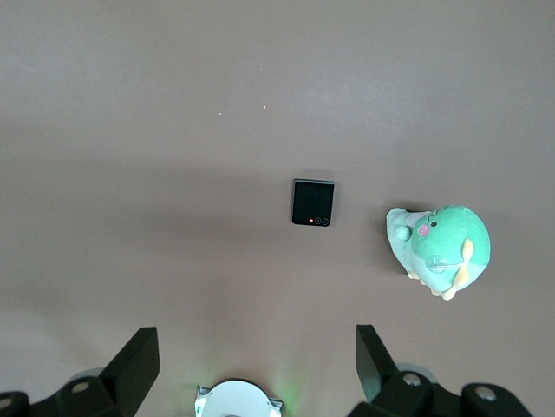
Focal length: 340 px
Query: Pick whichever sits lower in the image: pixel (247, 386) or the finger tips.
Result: Pixel (247, 386).
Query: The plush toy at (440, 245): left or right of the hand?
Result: Right.
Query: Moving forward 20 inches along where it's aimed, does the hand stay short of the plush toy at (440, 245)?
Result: No.
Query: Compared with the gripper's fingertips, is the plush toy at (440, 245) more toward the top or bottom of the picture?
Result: Top.
